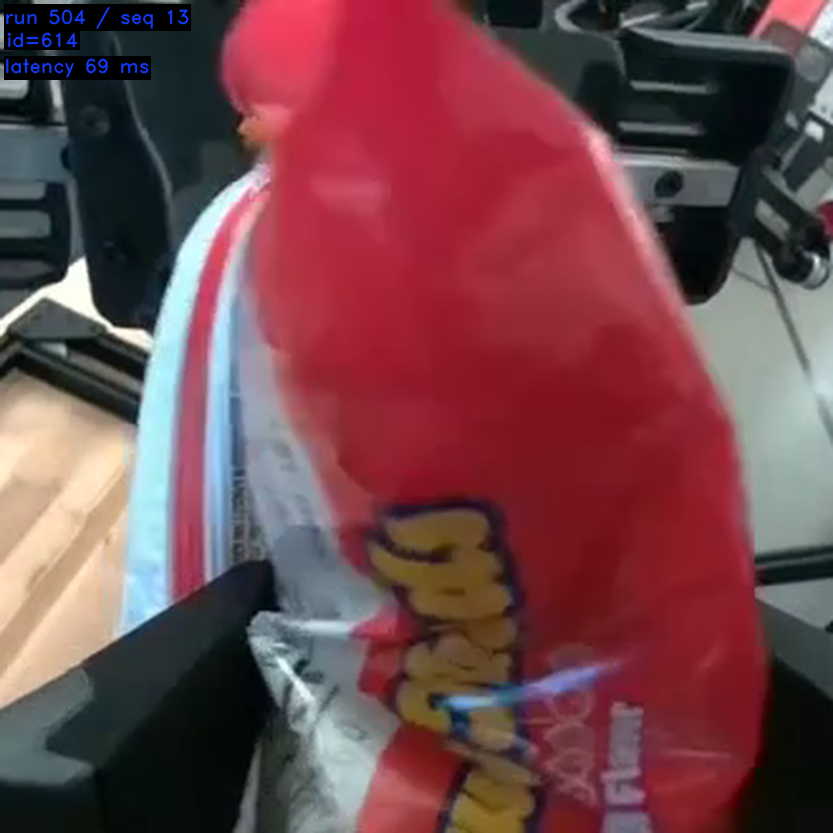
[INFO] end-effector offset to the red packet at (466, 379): 0.00 m to the left, 0.04 m up, 0.03 m back
